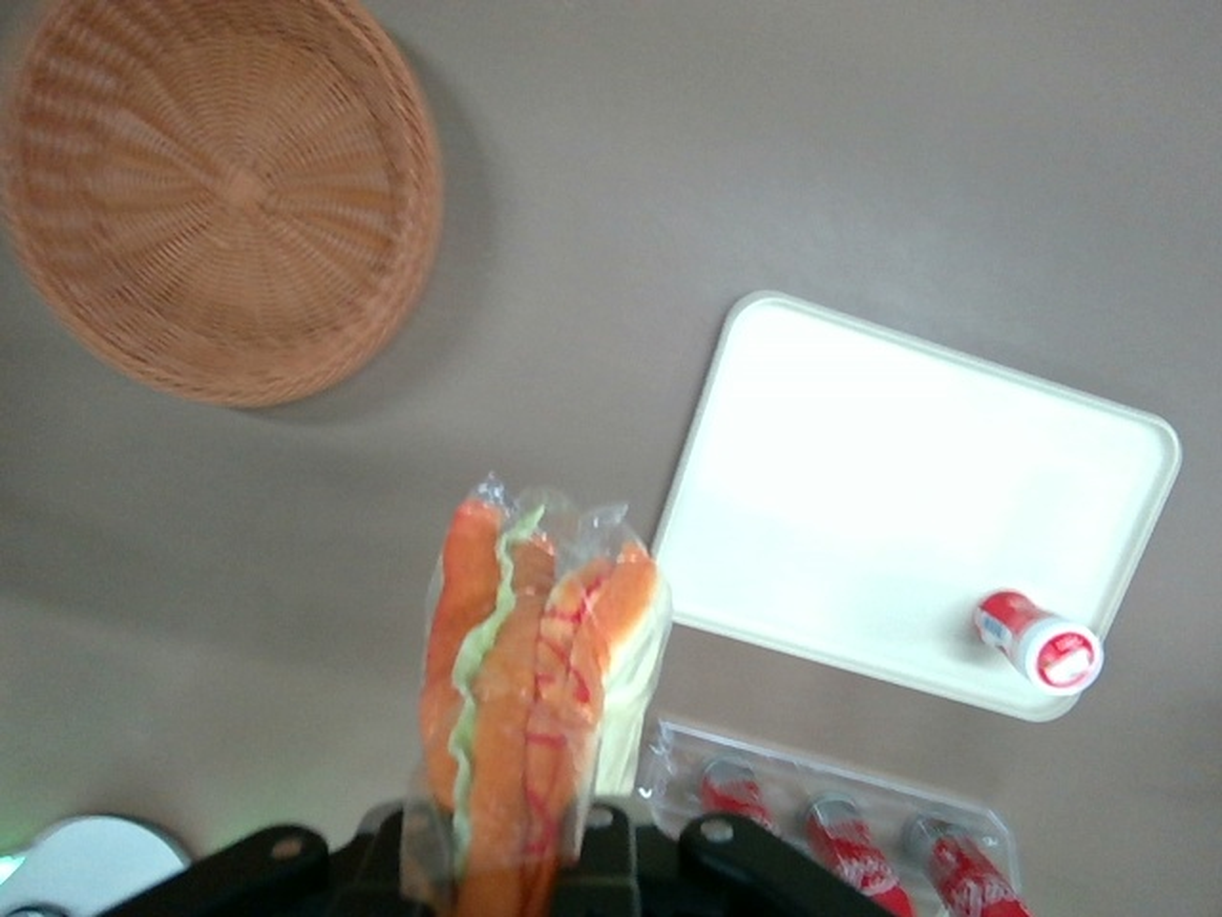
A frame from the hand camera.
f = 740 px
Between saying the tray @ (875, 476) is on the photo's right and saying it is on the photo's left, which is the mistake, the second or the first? the second
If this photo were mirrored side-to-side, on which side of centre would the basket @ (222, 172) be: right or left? right
